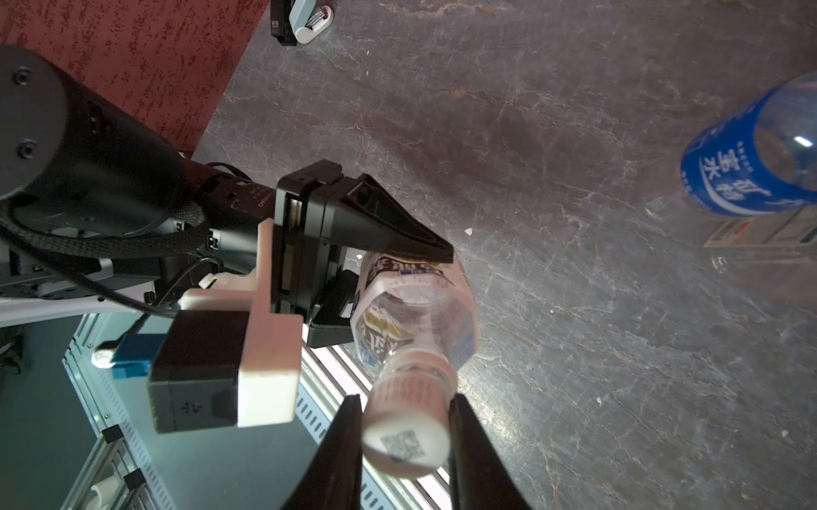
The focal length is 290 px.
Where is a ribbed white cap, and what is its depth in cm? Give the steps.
Pixel: (407, 436)
Opposite edges: (365, 409), (448, 418)
Size in pixels = sqrt((448 - 365)**2 + (418 - 409)**2) = 83 px
Physical size ~ 2.6 cm
Distance = focal length * physical size / size in pixels = 290 * 2.6 / 83 = 9.1 cm
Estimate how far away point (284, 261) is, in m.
0.17
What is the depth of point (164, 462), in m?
0.55
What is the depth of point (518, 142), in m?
0.34
